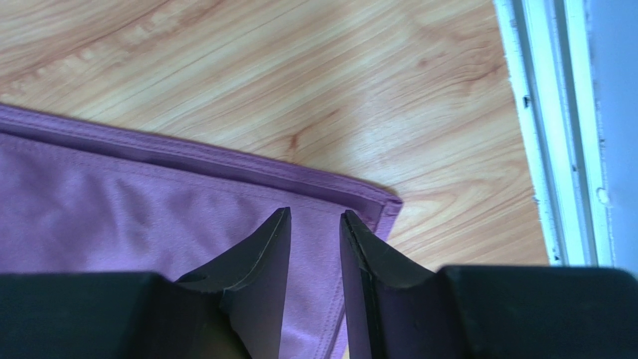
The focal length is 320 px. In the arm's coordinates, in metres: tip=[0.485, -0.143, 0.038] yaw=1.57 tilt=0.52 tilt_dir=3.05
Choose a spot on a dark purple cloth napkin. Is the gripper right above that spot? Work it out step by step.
Dark purple cloth napkin: at (125, 200)
Spot straight below the gripper: (312, 201)
Offset right in the picture ≈ -0.095 m
Offset up in the picture ≈ 0.002 m
Picture right, in the arm's axes = (cos(yaw), sin(yaw)) = (cos(1.57), sin(1.57)) = (0.001, 1.000)
Picture up, in the arm's axes = (-sin(yaw), cos(yaw)) = (-1.000, 0.001)
Move = offset right × picture right + offset up × picture up = -0.095 × (0.001, 1.000) + 0.002 × (-1.000, 0.001) = (-0.002, -0.095) m
Target = tip + move = (0.485, -0.143) + (-0.002, -0.095) = (0.483, -0.238) m
Length of the move = √((-0.002)² + (-0.095)²) = 0.095 m
Lined up (within 0.02 m)? 0.095 ≥ 0.02, so no
